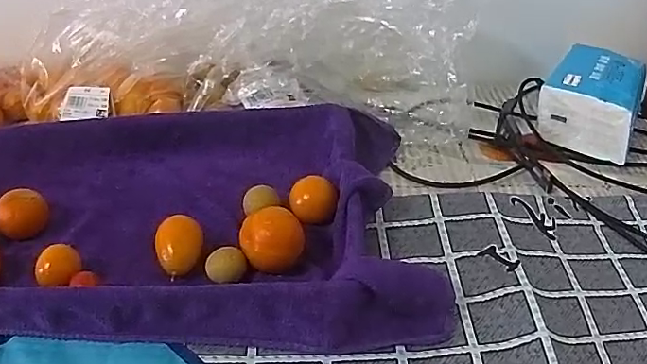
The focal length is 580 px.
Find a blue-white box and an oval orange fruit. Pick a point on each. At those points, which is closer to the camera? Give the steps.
Blue-white box: pixel (593, 92), depth ≈ 46.5 cm
Oval orange fruit: pixel (272, 241), depth ≈ 35.5 cm
Compare the depths: 35.5 < 46.5
Closer to the camera: oval orange fruit
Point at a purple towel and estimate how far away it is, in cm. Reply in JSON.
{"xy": [110, 178], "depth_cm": 45.6}
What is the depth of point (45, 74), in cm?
53.2
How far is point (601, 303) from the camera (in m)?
0.35
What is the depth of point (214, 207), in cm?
42.4
